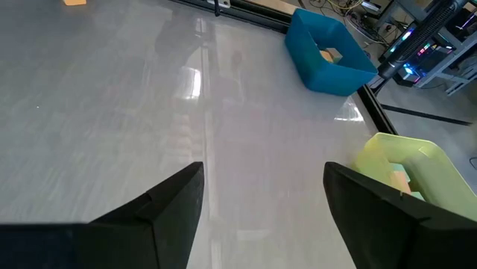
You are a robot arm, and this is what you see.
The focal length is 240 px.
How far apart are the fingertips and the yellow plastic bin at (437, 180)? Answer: Approximately 0.365 metres.
